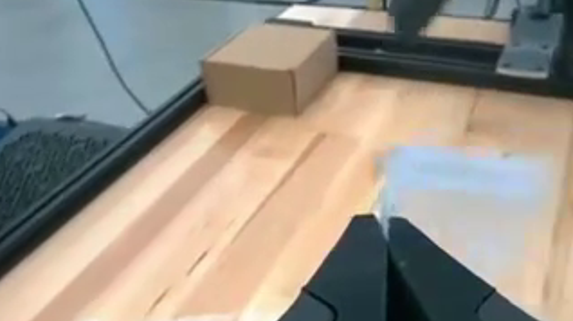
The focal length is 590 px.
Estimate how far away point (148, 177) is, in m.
0.52
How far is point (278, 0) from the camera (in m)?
3.10
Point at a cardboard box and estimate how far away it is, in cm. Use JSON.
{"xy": [272, 67], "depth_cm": 56.9}
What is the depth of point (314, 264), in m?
0.41
